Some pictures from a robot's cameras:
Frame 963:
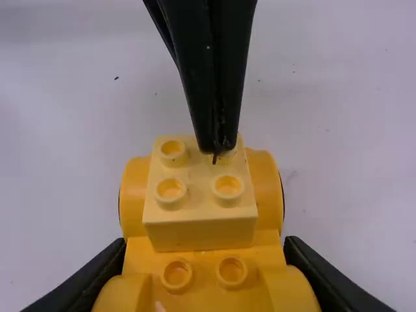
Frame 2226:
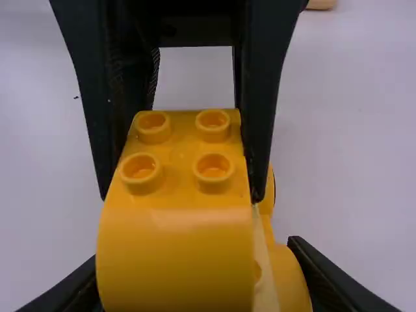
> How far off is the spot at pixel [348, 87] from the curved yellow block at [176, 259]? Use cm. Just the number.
21.8
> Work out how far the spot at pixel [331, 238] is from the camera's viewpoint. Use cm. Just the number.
11.8
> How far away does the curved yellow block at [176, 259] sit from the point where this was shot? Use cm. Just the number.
5.6
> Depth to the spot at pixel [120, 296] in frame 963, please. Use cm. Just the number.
6.2
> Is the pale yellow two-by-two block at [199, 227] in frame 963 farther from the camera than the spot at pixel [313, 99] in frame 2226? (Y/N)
N
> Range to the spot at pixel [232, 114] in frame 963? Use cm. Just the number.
7.0
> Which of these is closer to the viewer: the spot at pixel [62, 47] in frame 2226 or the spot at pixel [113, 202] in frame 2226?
spot at pixel [113, 202] in frame 2226
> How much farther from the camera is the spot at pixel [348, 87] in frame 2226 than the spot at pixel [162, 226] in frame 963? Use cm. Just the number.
13.9
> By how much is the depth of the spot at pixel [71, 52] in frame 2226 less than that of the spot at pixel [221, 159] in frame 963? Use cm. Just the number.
2.1
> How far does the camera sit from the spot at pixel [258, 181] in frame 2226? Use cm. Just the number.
7.4
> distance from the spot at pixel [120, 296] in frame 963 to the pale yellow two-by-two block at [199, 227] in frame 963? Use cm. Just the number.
2.7
